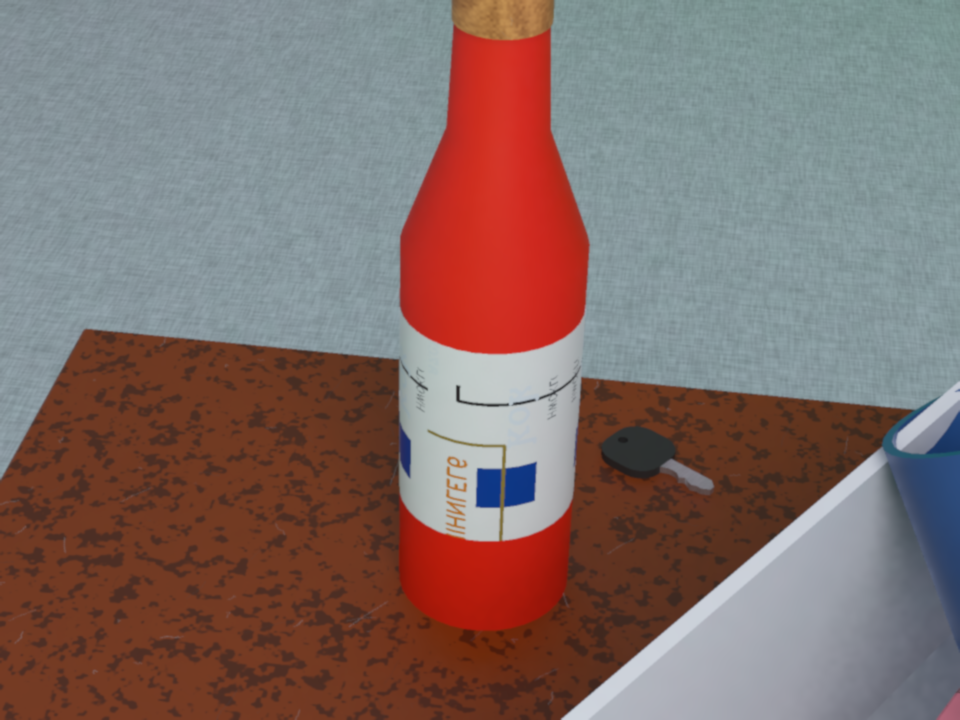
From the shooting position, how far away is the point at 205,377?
0.78 meters

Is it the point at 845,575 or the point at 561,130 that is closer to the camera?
the point at 845,575

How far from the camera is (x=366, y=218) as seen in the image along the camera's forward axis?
8.027 feet

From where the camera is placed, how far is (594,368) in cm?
218.2

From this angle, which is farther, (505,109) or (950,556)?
(505,109)

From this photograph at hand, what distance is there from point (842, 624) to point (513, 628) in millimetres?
132

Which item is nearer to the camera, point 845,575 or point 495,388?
point 845,575

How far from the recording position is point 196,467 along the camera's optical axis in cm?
72.8

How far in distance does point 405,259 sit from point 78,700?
0.18 m

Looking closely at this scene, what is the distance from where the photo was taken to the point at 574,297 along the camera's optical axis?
0.60 meters

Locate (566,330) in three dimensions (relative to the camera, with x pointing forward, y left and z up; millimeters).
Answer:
(600, -27, 9)

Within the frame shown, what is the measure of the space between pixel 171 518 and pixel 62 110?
206.3cm

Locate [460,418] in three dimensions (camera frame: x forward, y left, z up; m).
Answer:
(0.608, 0.006, -0.019)

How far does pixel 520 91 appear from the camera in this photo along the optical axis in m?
0.56

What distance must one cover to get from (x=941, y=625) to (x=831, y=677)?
8.2cm

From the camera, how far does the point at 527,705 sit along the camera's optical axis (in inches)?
24.74

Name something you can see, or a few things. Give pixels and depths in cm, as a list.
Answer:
- key [649, 458]: 73.4 cm

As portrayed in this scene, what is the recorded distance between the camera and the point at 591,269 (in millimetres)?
2358
